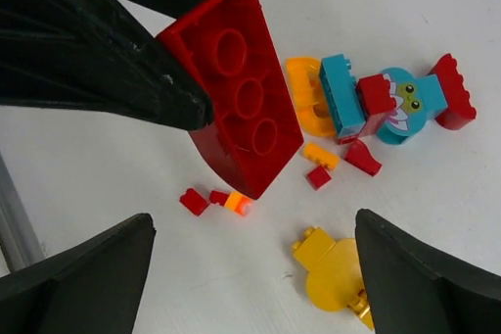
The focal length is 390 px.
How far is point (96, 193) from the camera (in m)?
0.353
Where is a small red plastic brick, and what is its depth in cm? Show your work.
Pixel: (359, 157)
Edges: (349, 147), (380, 168)
Apparent size = √((380 - 349)² + (168 - 147)²) = 37 px
True size ≈ 3.2 cm
Depth = focal length · true size / apparent size = 390 · 3.2 / 37 = 33.7 cm
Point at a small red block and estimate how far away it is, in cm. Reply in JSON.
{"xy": [318, 176], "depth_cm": 34.1}
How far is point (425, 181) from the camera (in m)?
0.346
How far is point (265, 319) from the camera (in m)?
0.326
